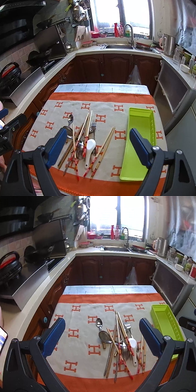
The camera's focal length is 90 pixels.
What's the camera depth reading for the lime green tray at (x=165, y=324)? I need it in m. Answer: 0.362
Tell me the distance between the surface at (x=132, y=265) and the lime green tray at (x=165, y=324). I need it in m. Answer: 0.920
Where along the depth axis is the surface at (x=48, y=270), counting from the camera? I need it in m. Answer: 0.649
Tell me whether the surface at (x=150, y=217) is closer to the camera than the surface at (x=66, y=306). Answer: Nope
what is distance of the surface at (x=64, y=254) to the camera
I need it in m. Answer: 0.956
Check which of the surface at (x=83, y=258) and the surface at (x=141, y=227) is farther from the camera. Answer: surface at (x=141, y=227)
Tell me the distance from the camera to the surface at (x=132, y=265). I need it in m. Answer: 1.105
how far is it the surface at (x=141, y=227) to the surface at (x=64, y=254)
I need it in m. Answer: 1.465
